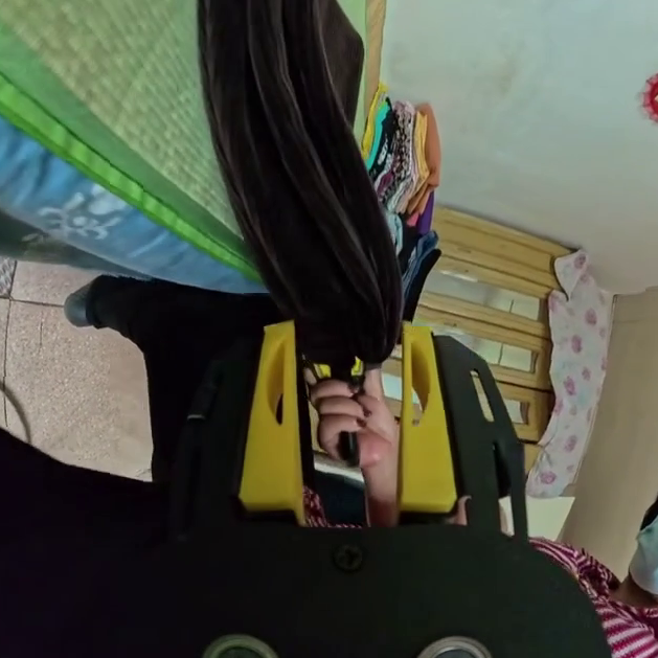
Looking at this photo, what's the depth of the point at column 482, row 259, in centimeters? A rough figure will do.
173 centimeters

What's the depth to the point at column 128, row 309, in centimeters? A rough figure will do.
52 centimeters

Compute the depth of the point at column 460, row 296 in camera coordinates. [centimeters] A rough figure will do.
179 centimeters

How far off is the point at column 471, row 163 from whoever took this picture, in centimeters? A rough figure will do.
129 centimeters

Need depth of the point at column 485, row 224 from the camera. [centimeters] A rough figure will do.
174 centimeters

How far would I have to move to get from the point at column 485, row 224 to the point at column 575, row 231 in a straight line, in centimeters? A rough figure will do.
64 centimeters

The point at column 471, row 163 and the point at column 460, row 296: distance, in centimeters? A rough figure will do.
83 centimeters

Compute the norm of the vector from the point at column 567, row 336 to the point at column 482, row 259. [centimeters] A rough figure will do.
81 centimeters

